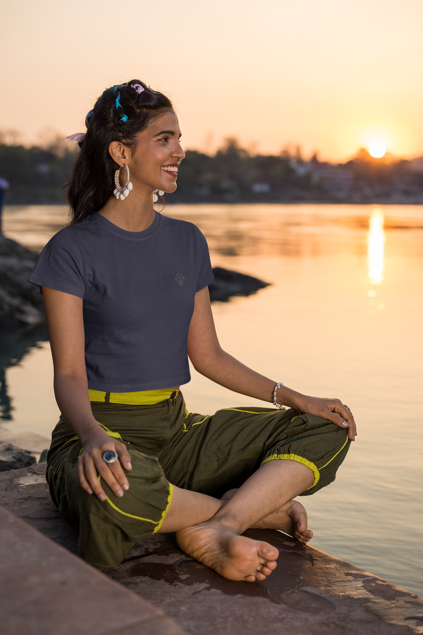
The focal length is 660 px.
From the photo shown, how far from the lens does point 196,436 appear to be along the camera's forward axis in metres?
2.03

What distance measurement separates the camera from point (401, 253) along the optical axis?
14.8m

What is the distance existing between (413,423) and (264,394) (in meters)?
1.91

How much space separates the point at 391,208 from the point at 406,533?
6927cm

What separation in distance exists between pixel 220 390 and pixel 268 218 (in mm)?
31514

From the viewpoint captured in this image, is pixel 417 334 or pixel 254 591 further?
pixel 417 334

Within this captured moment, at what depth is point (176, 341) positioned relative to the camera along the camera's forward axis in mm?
2031

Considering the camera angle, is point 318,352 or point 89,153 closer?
point 89,153

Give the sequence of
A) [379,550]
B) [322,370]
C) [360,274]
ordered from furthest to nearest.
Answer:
[360,274]
[322,370]
[379,550]

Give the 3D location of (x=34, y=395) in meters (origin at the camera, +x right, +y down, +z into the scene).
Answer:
(-1.20, 0.53, 4.50)

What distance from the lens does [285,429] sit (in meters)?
2.00

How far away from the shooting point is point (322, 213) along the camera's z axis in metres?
47.0

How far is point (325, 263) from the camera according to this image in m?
12.6

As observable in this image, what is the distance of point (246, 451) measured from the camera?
202 cm

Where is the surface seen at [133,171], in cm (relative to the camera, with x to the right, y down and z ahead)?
(-24, -45, 206)

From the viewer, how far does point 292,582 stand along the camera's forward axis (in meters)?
1.67

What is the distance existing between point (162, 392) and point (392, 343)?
4.28 meters

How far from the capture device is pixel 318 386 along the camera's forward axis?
4.55m

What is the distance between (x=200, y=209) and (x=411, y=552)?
49.0 m

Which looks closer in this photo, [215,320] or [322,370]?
[322,370]

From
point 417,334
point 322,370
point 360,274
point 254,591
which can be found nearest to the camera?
point 254,591

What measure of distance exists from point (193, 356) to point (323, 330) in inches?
174

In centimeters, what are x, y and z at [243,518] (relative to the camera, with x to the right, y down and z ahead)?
(9, 55, 181)
